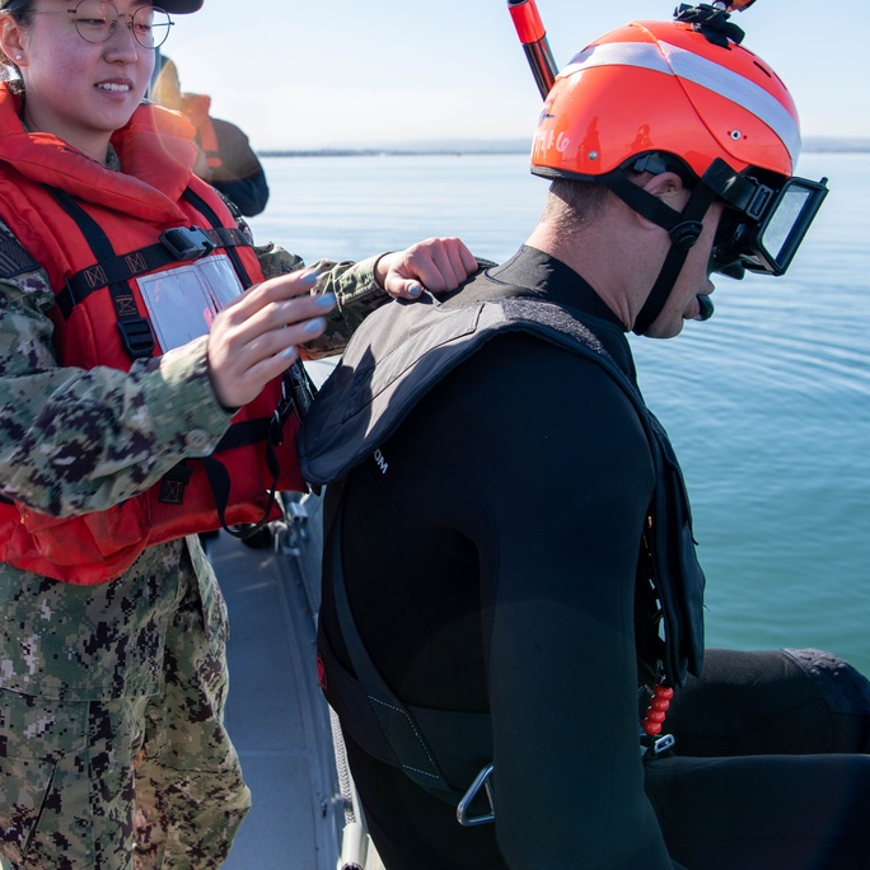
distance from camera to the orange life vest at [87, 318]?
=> 1.433m
